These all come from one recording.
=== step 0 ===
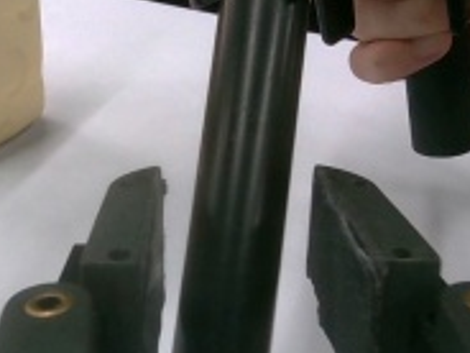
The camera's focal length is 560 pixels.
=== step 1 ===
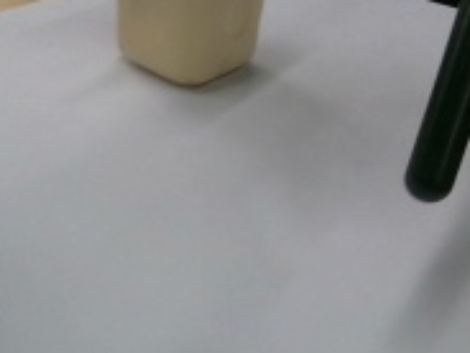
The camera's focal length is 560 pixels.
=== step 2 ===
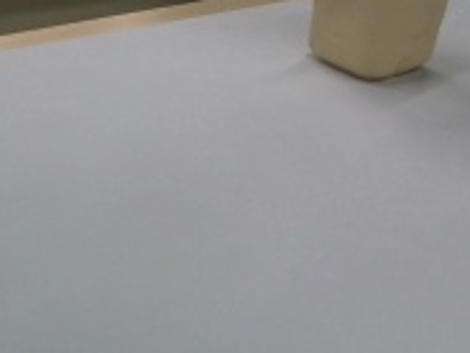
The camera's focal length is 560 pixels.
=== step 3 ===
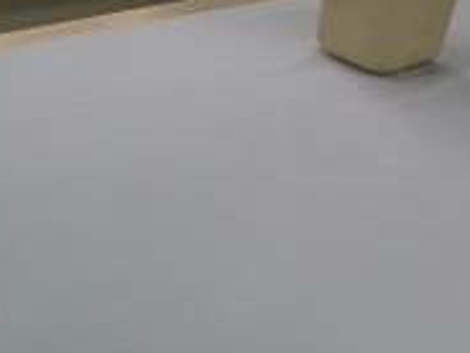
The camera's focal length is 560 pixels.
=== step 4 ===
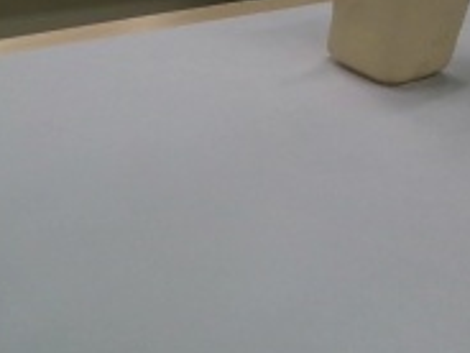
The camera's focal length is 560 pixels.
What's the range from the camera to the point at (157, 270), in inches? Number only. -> 9.6
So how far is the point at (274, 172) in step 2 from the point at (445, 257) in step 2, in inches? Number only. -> 3.9
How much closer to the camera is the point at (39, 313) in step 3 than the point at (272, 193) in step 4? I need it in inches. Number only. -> 3.6
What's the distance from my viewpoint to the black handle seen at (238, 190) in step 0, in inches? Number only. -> 3.7
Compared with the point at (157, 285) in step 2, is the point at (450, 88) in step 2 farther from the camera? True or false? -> true
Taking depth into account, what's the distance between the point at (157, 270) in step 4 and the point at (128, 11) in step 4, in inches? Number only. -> 61.2
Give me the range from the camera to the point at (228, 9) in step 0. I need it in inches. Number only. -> 3.9
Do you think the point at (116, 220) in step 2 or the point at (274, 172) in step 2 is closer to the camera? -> point at (116, 220) in step 2
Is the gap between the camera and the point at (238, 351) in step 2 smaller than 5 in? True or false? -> false
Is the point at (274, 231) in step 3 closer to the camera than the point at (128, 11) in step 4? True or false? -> true
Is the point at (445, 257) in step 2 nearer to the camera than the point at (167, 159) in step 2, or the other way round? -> point at (445, 257) in step 2
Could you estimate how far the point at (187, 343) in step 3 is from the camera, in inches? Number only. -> 8.2
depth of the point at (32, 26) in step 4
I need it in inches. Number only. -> 59.4
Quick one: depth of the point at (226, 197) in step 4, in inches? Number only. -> 11.7
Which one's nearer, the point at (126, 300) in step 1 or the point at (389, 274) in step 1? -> point at (126, 300) in step 1
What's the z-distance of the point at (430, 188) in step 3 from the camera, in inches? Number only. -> 12.2
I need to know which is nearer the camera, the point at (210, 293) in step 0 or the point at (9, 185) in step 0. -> point at (210, 293) in step 0
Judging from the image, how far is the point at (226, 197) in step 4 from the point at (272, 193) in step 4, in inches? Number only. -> 1.0
